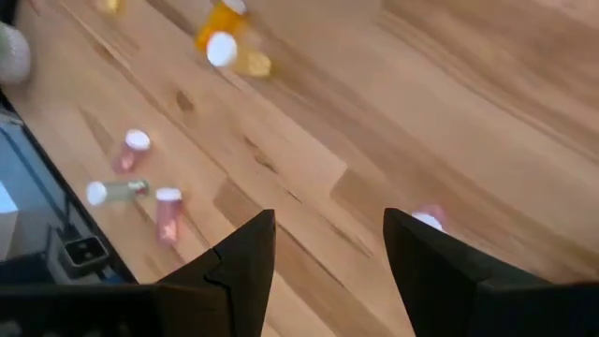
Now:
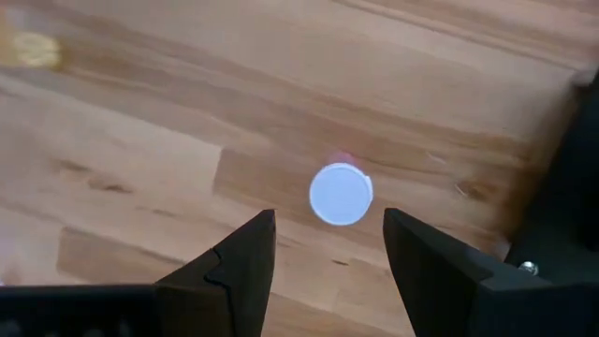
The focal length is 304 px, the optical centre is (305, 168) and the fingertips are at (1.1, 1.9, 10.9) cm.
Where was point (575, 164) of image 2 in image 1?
out of view
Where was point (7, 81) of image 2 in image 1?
[237, 79]
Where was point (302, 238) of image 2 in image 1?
[375, 250]
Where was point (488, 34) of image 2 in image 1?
out of view
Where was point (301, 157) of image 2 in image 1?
[404, 197]
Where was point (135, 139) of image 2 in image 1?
[294, 139]
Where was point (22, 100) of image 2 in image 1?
[239, 91]
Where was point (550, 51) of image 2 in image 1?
out of view
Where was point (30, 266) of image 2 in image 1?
[198, 193]
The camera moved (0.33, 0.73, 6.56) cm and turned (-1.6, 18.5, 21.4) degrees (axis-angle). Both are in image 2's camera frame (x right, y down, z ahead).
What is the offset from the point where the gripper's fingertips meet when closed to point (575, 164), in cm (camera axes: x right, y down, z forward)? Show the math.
In image 1: out of view, so can't triangulate
Estimated depth ≈ 15.3 cm
Right of the camera ≈ 13.8 cm
Down from the camera ≈ -0.2 cm
Offset = (right, down, depth) − fingertips = (13.8, -0.2, 15.3) − (1.1, 1.9, 10.9) = (12.7, -2.1, 4.4) cm
Between the fingers? no
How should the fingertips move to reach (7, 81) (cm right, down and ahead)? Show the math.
In image 1: (237, 79)
Lens distortion: small
Without the rotation = (237, 79) rotated by (1.6, -18.5, -21.4) degrees = (86, 111)
Disparity in x = 86 − 7 = 79 px
Pixels from centre = 86 − 305 = -219 px
Depth = (focal length × move right − pixels from centre × move ahead) / disparity = (304 × 0.33 − (-219) × 6.56) / 79 = (100.32 − (-1436.64)) / 79 = 1536.96 / 79 = 19.5 cm
Right of the camera ≈ -19.3 cm
Down from the camera ≈ -5.6 cm
Offset = (right, down, depth) − fingertips = (-19.3, -5.6, 19.5) − (1.1, 1.9, 10.9) = (-20.4, -7.5, 8.6) cm
Between the fingers? no
